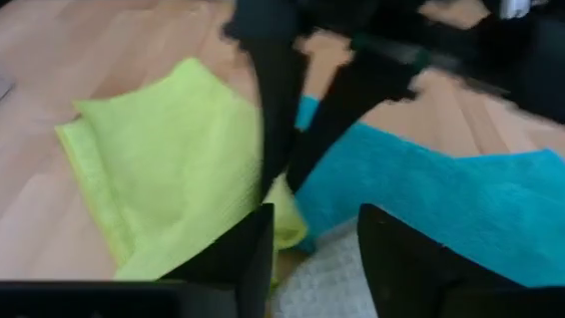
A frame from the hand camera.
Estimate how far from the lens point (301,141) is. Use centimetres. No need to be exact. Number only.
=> 13
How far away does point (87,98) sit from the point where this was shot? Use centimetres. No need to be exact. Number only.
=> 34
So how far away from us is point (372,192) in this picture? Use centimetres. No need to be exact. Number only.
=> 23
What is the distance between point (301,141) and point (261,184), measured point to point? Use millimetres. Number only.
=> 26
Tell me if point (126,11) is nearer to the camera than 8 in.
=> no
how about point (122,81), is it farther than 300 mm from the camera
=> yes
